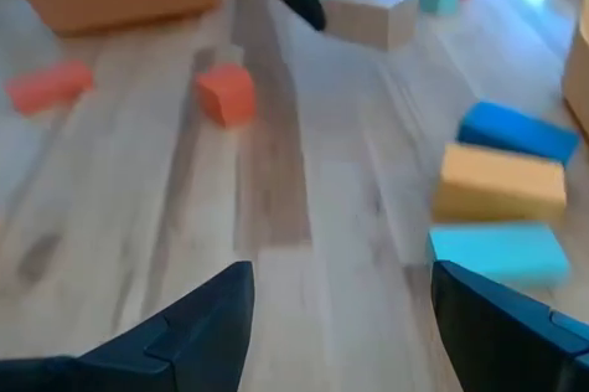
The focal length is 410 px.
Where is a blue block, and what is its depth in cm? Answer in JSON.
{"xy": [497, 128], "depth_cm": 23.2}
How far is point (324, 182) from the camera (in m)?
0.25
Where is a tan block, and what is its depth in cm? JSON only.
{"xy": [371, 10], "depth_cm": 25.2}
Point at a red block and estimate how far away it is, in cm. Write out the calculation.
Pixel: (225, 84)
Opposite edges: (219, 66), (234, 124)
Span in pixels = sqrt((234 - 219)^2 + (124 - 66)^2) = 60 px
Actual span ≈ 4.2 cm
Distance from the camera = focal length * actual span / span in pixels = 410 * 4.2 / 60 = 28.7 cm
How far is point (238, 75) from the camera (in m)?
0.28
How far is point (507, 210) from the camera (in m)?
0.21
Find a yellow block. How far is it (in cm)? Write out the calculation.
Pixel: (497, 184)
Opposite edges: (441, 181), (565, 185)
Span in pixels = sqrt((565 - 441)^2 + (185 - 181)^2) = 124 px
Actual span ≈ 6.0 cm
Distance from the camera = focal length * actual span / span in pixels = 410 * 6.0 / 124 = 19.8 cm
